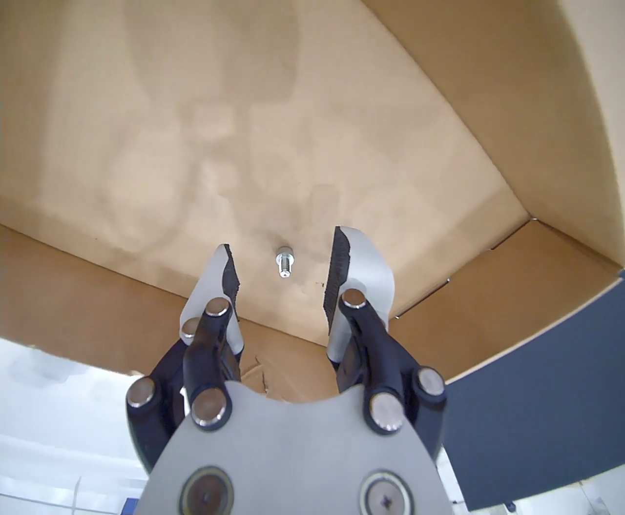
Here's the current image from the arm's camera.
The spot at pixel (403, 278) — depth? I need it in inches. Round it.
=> 7 inches
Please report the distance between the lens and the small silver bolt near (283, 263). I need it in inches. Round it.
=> 6 inches
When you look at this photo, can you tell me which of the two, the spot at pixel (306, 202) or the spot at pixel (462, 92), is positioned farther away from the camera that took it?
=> the spot at pixel (306, 202)
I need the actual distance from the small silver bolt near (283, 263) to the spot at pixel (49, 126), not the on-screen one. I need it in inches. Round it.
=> 5 inches
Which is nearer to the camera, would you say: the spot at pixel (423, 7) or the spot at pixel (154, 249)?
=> the spot at pixel (423, 7)
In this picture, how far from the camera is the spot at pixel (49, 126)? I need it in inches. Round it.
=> 4 inches
